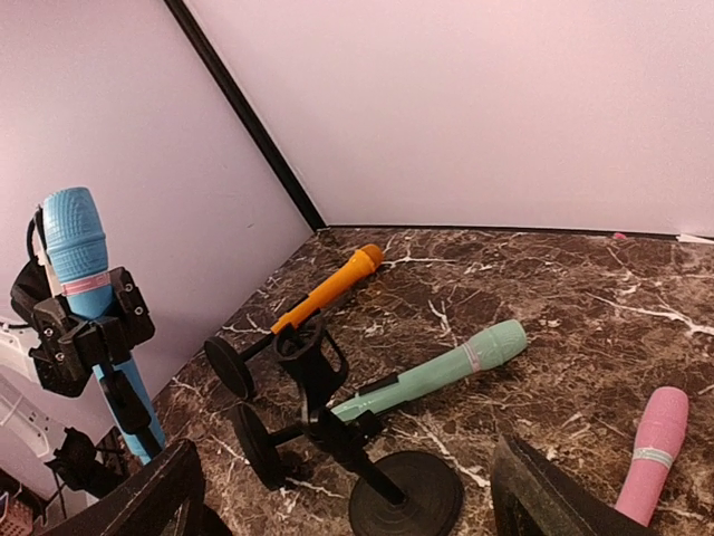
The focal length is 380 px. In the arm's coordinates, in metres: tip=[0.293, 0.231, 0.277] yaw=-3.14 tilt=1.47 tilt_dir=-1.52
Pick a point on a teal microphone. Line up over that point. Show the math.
Teal microphone: at (499, 343)
Spot straight below the gripper: below the image
Offset right in the image ~ 0.064 m
Offset up in the image ~ 0.229 m
Image right, in the arm's axes = (cos(yaw), sin(yaw)) = (cos(-3.14), sin(-3.14)) = (-1.000, -0.002)
Image up, in the arm's axes = (-sin(yaw), cos(yaw)) = (0.002, -1.000)
Move = offset right * image right + offset up * image up = 0.064 * (-1.000, -0.002) + 0.229 * (0.002, -1.000) = (-0.064, -0.229) m
Target = tip + move = (0.293, 0.231) + (-0.064, -0.229) = (0.229, 0.002) m
Length of the move = sqrt((-0.064)**2 + (-0.229)**2) = 0.238 m
Lined up to begin with (within 0.02 m)? 0.238 >= 0.02, so no
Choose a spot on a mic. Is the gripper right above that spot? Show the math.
Mic: at (663, 424)
Spot straight below the gripper: below the image
Offset right in the image ~ 0.168 m
Offset up in the image ~ 0.066 m
Image right, in the arm's axes = (cos(yaw), sin(yaw)) = (cos(-3.14), sin(-3.14)) = (-1.000, -0.002)
Image up, in the arm's axes = (-sin(yaw), cos(yaw)) = (0.002, -1.000)
Move = offset right * image right + offset up * image up = 0.168 * (-1.000, -0.002) + 0.066 * (0.002, -1.000) = (-0.168, -0.066) m
Target = tip + move = (0.293, 0.231) + (-0.168, -0.066) = (0.125, 0.165) m
Length of the move = sqrt((-0.168)**2 + (-0.066)**2) = 0.180 m
Lined up (within 0.02 m)? 0.180 >= 0.02, so no
